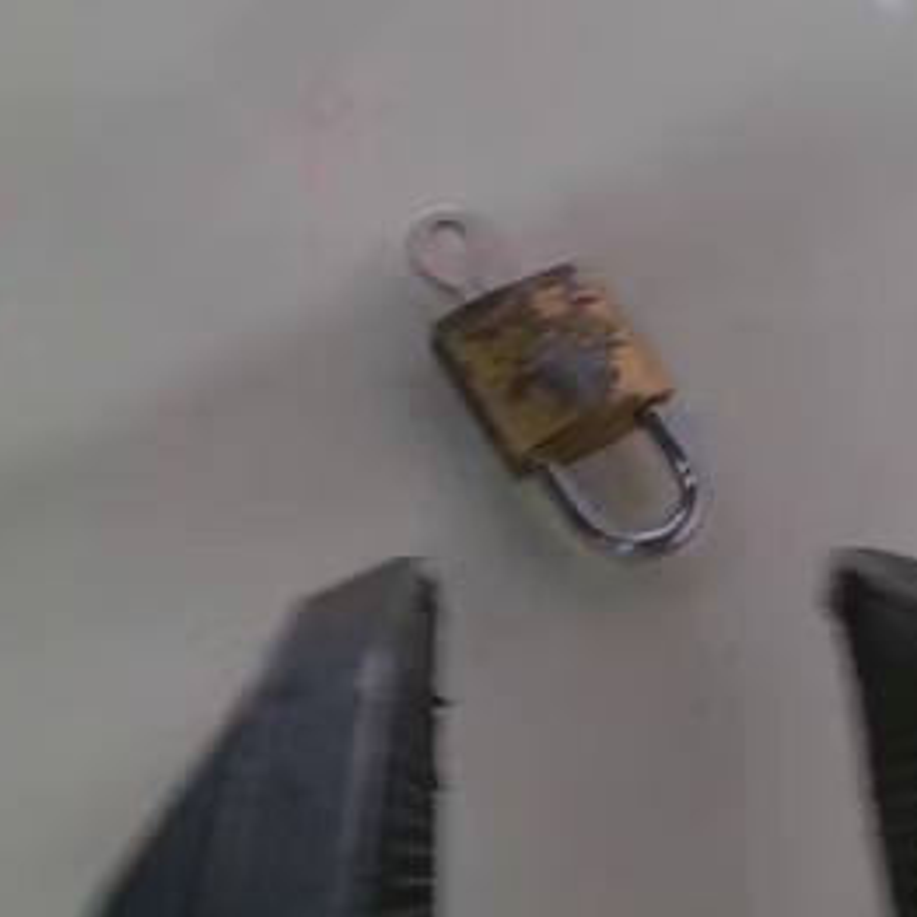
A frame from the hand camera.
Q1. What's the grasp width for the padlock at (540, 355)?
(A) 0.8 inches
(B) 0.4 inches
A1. (A)

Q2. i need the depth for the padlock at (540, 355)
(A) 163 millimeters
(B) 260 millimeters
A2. (A)

